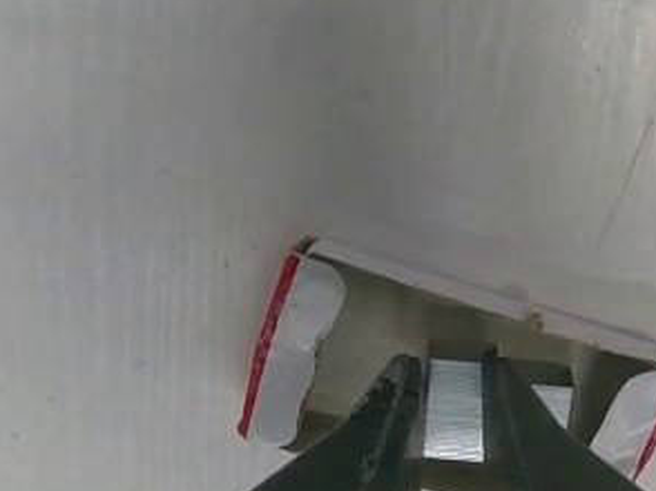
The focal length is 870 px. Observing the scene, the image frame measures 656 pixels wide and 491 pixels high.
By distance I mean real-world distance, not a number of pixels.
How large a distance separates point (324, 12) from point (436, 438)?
0.077 metres

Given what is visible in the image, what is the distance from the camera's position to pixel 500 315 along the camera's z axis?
0.150 metres

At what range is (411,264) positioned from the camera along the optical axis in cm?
15.2

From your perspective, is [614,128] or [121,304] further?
[121,304]

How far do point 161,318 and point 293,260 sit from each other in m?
0.028

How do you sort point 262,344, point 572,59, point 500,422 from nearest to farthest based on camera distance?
1. point 500,422
2. point 572,59
3. point 262,344

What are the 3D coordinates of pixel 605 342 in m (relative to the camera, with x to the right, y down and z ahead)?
(0.049, 0.017, 0.148)

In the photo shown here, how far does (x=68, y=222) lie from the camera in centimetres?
15.9

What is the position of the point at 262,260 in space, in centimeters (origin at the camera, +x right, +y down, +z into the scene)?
(-1.1, 0.3, 15.6)

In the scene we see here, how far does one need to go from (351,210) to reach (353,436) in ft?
0.175

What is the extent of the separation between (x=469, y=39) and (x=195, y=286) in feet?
0.213

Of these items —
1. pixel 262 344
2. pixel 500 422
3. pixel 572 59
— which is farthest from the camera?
pixel 262 344

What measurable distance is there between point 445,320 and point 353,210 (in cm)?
2.5

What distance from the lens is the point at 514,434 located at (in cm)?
10.4

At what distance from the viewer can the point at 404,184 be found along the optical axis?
0.483 ft

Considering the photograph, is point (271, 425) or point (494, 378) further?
point (271, 425)

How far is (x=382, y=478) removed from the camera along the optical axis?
3.60 inches

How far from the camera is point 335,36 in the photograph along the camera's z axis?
14.1 centimetres

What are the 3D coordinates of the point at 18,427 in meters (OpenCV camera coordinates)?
(-0.059, 0.035, 0.176)

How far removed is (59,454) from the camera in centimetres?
17.7

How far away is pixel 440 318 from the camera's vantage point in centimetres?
15.2

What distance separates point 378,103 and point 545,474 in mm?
73
